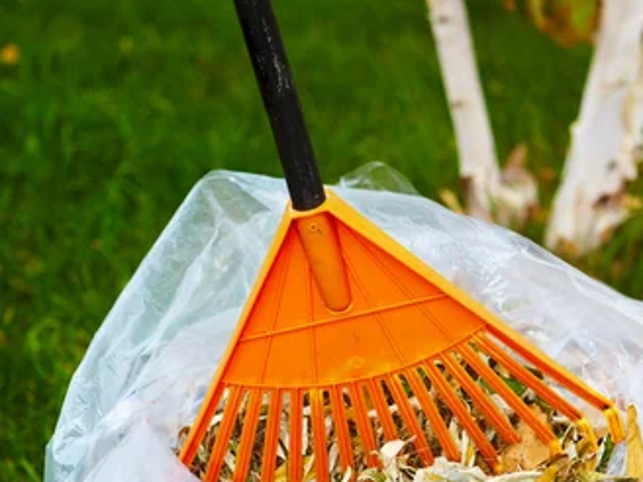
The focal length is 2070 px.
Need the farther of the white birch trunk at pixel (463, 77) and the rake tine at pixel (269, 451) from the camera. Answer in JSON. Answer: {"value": "white birch trunk"}
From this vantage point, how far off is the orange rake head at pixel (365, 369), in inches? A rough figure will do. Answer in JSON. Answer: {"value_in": 75}
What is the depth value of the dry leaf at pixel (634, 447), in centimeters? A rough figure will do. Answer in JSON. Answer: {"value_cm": 183}
